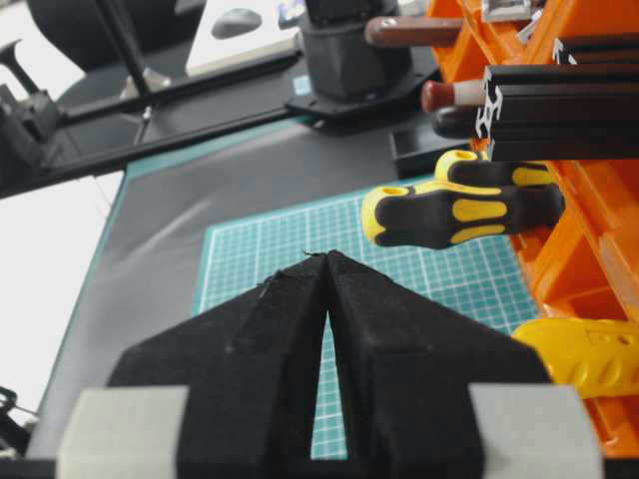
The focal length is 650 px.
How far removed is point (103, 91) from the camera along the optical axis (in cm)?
158.5

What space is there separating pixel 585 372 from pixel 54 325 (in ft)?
1.69

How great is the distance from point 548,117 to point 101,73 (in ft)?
5.55

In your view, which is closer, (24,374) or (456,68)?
(456,68)

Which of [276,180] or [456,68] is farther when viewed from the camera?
[276,180]

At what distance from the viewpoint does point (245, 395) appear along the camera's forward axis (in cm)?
7.3

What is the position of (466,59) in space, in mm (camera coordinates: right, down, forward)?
(95, -120, 410)

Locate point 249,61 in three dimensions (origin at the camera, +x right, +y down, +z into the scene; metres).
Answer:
(-0.093, -0.261, 0.902)

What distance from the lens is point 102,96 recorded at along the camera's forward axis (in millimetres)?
1559

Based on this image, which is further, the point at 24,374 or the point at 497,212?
the point at 24,374

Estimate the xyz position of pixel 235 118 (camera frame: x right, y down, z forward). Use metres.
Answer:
(-0.100, -0.163, 0.807)

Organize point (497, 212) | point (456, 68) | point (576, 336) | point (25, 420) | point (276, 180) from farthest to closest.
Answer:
point (276, 180) → point (25, 420) → point (456, 68) → point (497, 212) → point (576, 336)

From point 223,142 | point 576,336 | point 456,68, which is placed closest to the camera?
point 576,336

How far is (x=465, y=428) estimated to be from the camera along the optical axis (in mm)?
68

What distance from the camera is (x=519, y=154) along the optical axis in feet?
0.56

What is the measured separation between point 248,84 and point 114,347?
1.451 feet

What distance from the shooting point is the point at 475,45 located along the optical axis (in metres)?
0.40

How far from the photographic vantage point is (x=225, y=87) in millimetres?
884

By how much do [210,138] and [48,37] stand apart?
108.7 cm

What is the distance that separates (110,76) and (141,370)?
1710 millimetres

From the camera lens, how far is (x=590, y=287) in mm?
263

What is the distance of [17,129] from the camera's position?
0.80 meters

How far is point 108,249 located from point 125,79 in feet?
3.47
